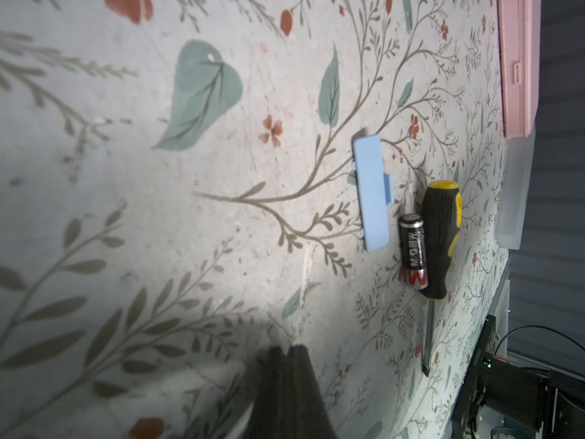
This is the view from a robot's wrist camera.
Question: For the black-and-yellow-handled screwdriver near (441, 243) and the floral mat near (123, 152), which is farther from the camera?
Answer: the black-and-yellow-handled screwdriver

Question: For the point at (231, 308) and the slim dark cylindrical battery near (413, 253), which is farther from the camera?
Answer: the slim dark cylindrical battery near (413, 253)

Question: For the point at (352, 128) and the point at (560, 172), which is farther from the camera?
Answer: the point at (560, 172)

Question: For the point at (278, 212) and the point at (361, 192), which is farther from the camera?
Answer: the point at (361, 192)

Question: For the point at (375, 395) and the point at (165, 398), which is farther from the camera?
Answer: the point at (375, 395)

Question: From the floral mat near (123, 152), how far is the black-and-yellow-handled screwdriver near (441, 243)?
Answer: 179 millimetres

